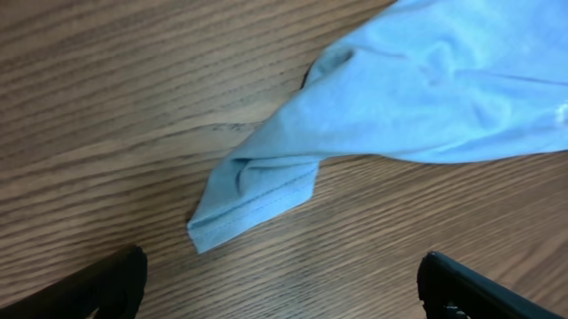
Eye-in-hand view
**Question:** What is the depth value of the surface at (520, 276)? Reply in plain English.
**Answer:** The z-distance from the camera to the surface at (520, 276) is 21.7cm.

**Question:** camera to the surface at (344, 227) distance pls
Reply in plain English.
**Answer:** In this image, the depth of the surface at (344, 227) is roughly 18.6cm.

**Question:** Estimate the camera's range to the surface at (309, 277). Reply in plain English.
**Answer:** From the look of it, the surface at (309, 277) is 17.8cm from the camera.

